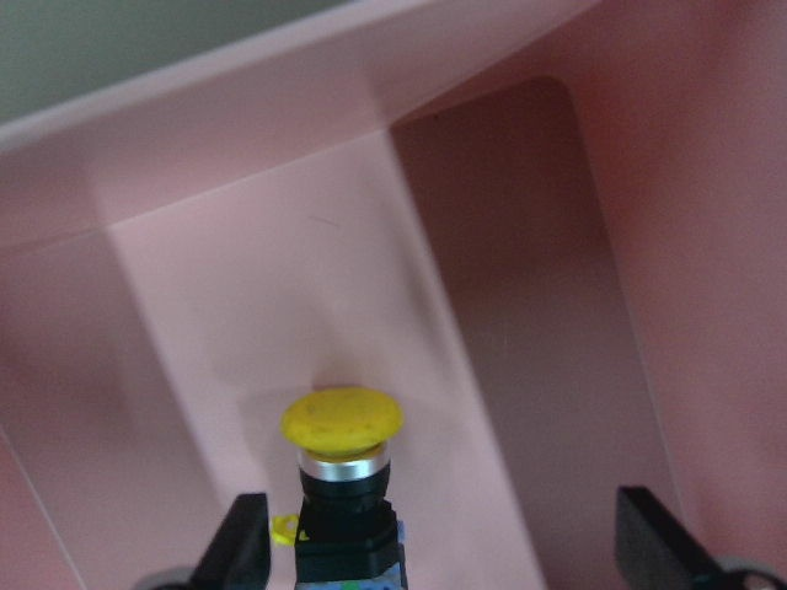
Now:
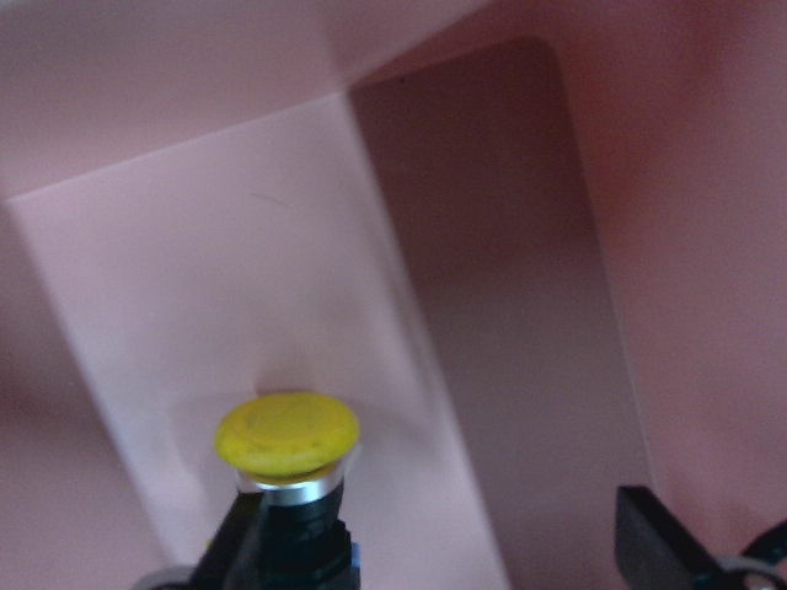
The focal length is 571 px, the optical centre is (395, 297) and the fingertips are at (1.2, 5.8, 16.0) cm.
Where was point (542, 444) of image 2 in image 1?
[568, 443]
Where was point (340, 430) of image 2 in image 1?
[388, 416]
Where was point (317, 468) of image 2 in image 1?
[368, 448]
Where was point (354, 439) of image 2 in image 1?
[400, 424]
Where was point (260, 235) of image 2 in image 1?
[316, 252]
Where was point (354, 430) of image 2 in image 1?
[400, 417]
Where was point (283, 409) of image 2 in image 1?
[338, 400]
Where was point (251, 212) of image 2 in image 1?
[309, 232]
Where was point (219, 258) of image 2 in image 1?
[282, 273]
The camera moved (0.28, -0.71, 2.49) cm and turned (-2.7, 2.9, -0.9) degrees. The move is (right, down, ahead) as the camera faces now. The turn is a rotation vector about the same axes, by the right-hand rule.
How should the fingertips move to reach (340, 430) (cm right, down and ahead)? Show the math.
Match in image 1: (388, 416)
Lens distortion: small
With the camera's turn undone = (388, 416) rotated by (2.7, -2.9, 0.9) degrees = (358, 388)
Shift in y = 388 - 430 = -42 px
Pixels from centre = 388 - 297 = 91 px
Depth = (focal length * move down - pixels from centre * move ahead) / shift = (571 * (-0.71) - 91 * 2.49) / (-42) = (-405.41 - 226.59) / (-42) = -632 / (-42) = 15.0 cm
Right of the camera = (x - centre x) * depth / focal length = (340 - 395) * 15.0 / 571 = -1.4 cm
Down from the camera = (y - centre y) * depth / focal length = (430 - 297) * 15.0 / 571 = 3.5 cm
Offset = (right, down, depth) - fingertips = (-1.4, 3.5, 15.0) - (1.2, 5.8, 16.0) = (-2.6, -2.3, -1.0) cm
Between the fingers? no
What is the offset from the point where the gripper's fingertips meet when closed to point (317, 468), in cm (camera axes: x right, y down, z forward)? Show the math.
Match in image 1: (368, 448)
Lens distortion: small
With the camera's turn undone = (368, 448) rotated by (2.7, -2.9, 0.9) degrees = (337, 419)
Shift in y = 419 - 468 = -49 px
Pixels from centre = 419 - 297 = 122 px
Depth = (focal length * move down - pixels from centre * move ahead) / shift = (571 * (-0.71) - 122 * 2.49) / (-49) = (-405.41 - 303.78) / (-49) = -709.19 / (-49) = 14.5 cm
Right of the camera = (x - centre x) * depth / focal length = (317 - 395) * 14.5 / 571 = -2.0 cm
Down from the camera = (y - centre y) * depth / focal length = (468 - 297) * 14.5 / 571 = 4.3 cm
Offset = (right, down, depth) - fingertips = (-2.0, 4.3, 14.5) - (1.2, 5.8, 16.0) = (-3.2, -1.5, -1.5) cm
Between the fingers? maybe
